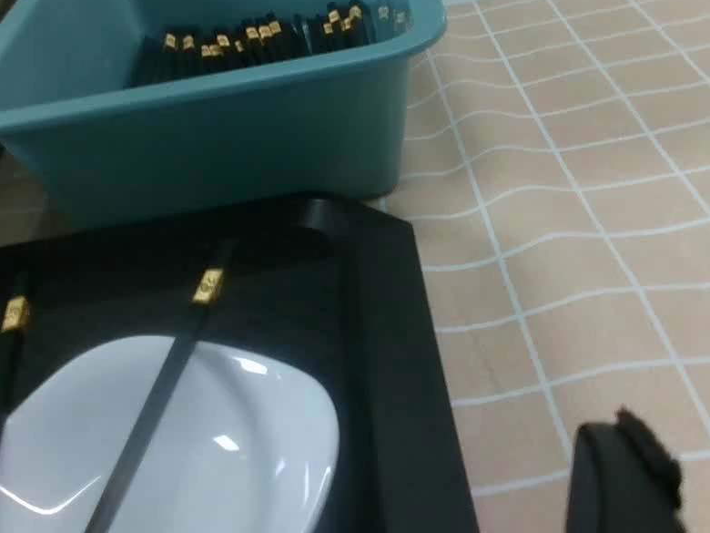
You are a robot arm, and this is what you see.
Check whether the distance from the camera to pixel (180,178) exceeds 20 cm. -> Yes
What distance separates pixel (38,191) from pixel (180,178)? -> 13.3 cm
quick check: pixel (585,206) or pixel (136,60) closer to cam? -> Pixel (585,206)
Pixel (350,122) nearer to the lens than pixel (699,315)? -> No
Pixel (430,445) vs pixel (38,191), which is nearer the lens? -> Pixel (430,445)
